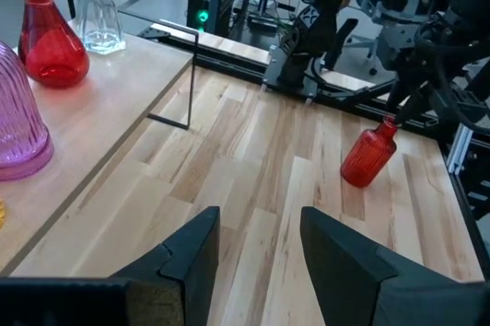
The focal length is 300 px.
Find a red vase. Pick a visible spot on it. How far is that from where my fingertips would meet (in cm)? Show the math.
Where the fingertips would meet: at (265, 220), depth: about 11.0 cm
Red vase: at (374, 148), depth: about 47.6 cm
Ahead = object depth - fingertip depth = 47.6 - 11.0 = 36.6 cm
Right of the fingertips: about 20.9 cm
Down from the fingertips: about -5.1 cm
Total distance = sqrt(ahead^2 + right^2 + down^2) = sqrt(36.6^2 + 20.9^2 + (-5.1)^2) = 42.5 cm
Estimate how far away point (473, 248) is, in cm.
48.2
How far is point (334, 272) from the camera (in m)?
0.078
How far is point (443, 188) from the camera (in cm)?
57.3
